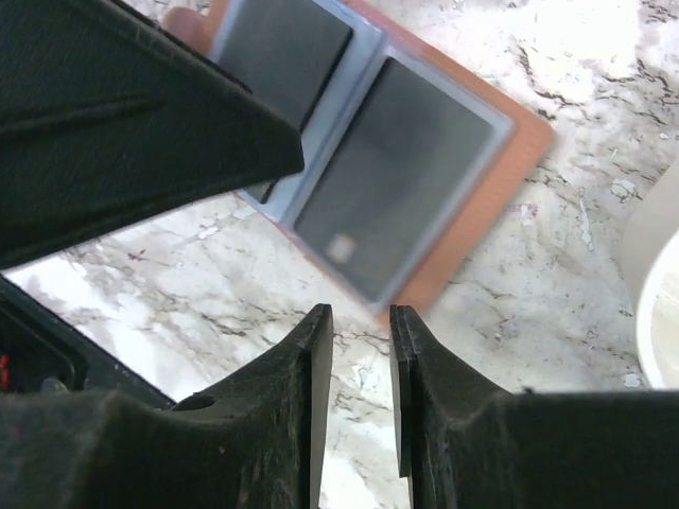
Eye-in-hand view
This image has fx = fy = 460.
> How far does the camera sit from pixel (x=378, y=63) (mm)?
The depth is 180 mm.
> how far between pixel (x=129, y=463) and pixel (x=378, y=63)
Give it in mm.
Around 172 mm, point to point.
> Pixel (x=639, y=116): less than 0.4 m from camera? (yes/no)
yes
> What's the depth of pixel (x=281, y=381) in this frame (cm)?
Close to 8.6 cm.
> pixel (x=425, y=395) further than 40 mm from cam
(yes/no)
yes
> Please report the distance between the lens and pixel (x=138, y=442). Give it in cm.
3.9 cm, roughly.
